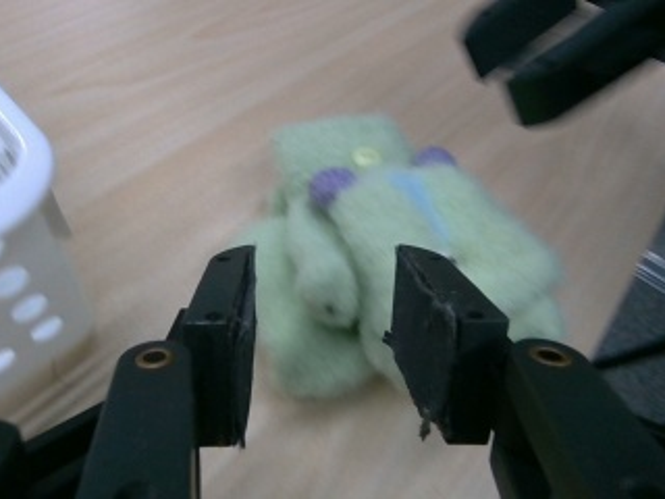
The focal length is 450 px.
Which one is more in the foreground, the surface at (x=327, y=184) or the surface at (x=609, y=142)?
The surface at (x=327, y=184)
Camera-to-surface at (x=489, y=102) range, in centimetres?
26.6 cm
Tell me how far into the scene the surface at (x=647, y=223) sits, measured from the camera. Give it in centimetres.
23.4 cm
For this image, determine the depth of the surface at (x=123, y=269). Give it in centimetres.
16.5 cm
depth of the surface at (x=310, y=161)
Give it in centimetres.
16.6 cm
